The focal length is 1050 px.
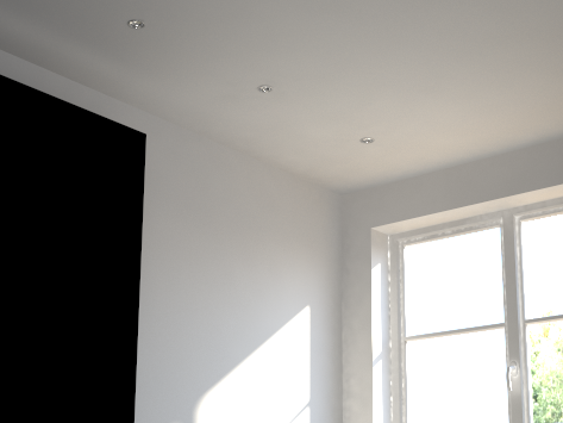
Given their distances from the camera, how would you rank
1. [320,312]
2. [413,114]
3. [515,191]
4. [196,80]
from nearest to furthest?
[196,80] < [413,114] < [515,191] < [320,312]

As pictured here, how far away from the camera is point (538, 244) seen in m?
12.4

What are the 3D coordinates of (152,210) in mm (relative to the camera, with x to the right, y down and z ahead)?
(-524, -5, 4288)

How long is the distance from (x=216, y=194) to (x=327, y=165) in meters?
0.62

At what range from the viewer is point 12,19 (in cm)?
364

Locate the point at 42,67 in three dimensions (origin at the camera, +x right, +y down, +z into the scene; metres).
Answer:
(-0.90, -0.54, 3.98)

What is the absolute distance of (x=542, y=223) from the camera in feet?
40.9

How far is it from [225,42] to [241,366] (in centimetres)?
145

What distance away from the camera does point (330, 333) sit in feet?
16.6

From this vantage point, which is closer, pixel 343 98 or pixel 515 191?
pixel 343 98

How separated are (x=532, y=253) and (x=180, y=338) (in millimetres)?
8740

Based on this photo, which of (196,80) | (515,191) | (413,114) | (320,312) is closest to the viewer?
(196,80)

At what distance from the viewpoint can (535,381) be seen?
39.0ft

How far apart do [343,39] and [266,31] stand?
279 millimetres

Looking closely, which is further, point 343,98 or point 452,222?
point 452,222

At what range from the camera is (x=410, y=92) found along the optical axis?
4.20 m

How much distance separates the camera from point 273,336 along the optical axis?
15.5 feet

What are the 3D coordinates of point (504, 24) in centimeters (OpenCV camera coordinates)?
(75, -63, 369)

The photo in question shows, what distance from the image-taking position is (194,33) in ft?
12.3

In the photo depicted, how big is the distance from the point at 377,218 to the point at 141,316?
151 centimetres

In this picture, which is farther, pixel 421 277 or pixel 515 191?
pixel 421 277

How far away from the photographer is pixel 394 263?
523 cm

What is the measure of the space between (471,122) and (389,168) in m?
0.61
